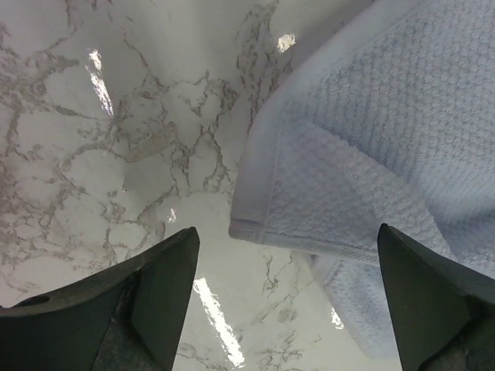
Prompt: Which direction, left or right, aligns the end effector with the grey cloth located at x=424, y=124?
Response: Hmm, right.

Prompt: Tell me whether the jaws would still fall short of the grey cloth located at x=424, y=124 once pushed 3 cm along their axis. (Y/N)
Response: Y

